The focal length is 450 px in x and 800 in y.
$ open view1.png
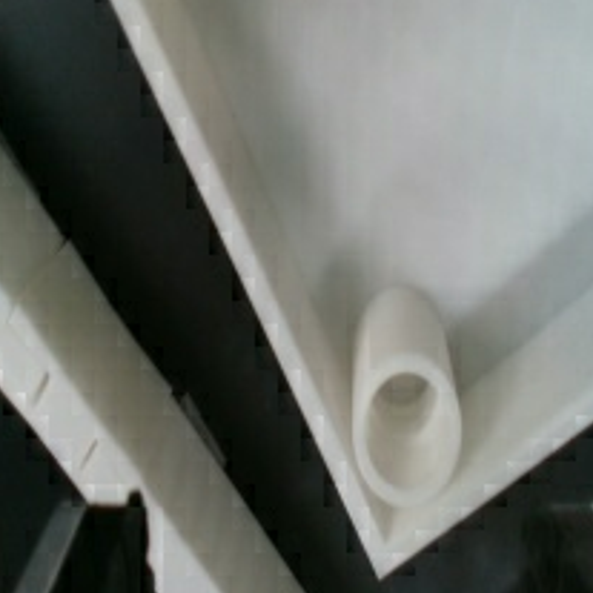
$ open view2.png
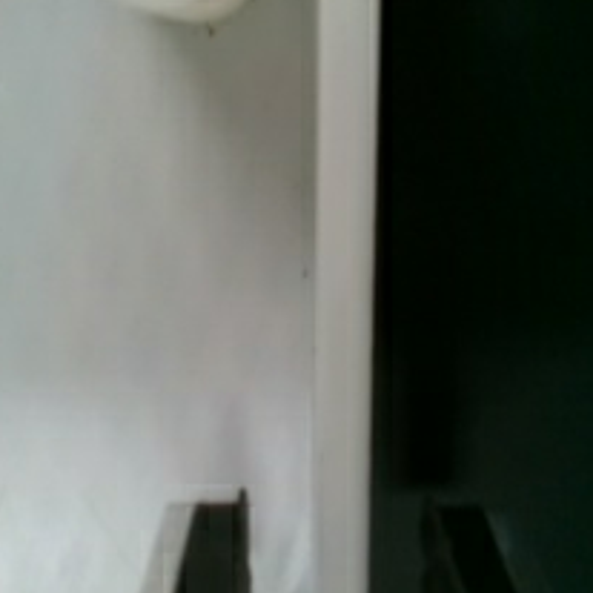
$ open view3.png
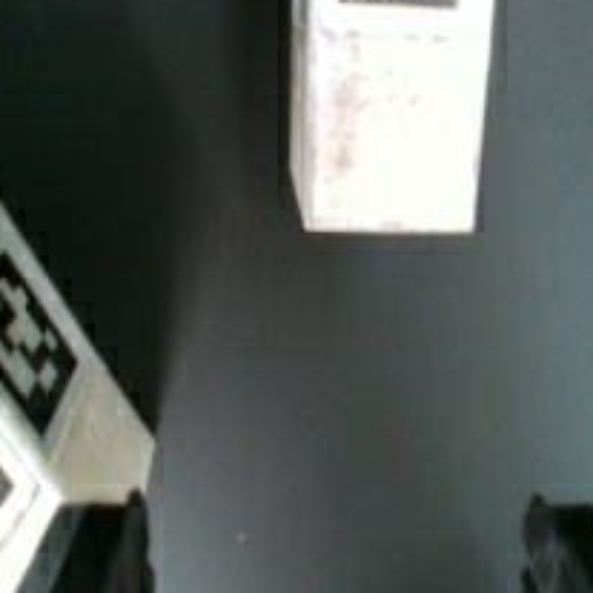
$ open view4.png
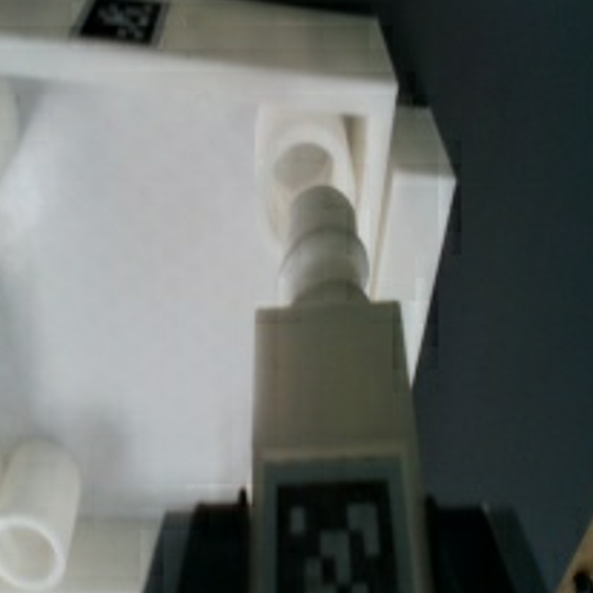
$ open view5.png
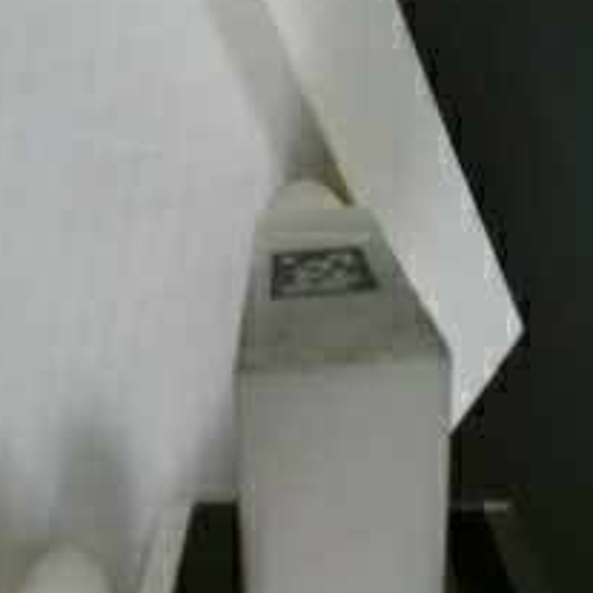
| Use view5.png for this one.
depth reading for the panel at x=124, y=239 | 15 cm |
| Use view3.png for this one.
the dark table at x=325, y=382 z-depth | 12 cm |
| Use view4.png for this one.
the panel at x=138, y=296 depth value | 19 cm |
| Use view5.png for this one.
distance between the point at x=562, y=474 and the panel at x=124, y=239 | 17 cm |
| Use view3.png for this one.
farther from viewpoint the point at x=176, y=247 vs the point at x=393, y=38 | the point at x=176, y=247 |
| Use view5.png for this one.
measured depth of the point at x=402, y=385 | 6 cm |
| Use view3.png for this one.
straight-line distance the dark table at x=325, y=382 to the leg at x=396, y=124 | 5 cm |
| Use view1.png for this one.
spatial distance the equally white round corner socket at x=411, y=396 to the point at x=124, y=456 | 10 cm |
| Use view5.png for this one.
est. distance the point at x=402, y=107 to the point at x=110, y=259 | 10 cm |
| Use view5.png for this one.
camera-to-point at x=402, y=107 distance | 13 cm |
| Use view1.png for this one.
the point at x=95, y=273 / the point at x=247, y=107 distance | 7 cm |
